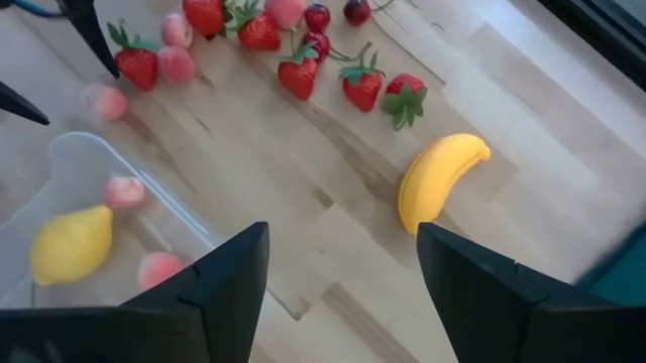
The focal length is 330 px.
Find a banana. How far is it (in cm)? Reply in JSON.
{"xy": [435, 180], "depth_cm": 24.3}
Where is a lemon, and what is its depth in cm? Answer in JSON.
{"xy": [70, 243], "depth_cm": 21.6}
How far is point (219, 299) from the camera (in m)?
0.06
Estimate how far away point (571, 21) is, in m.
0.30
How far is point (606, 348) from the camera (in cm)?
4.8
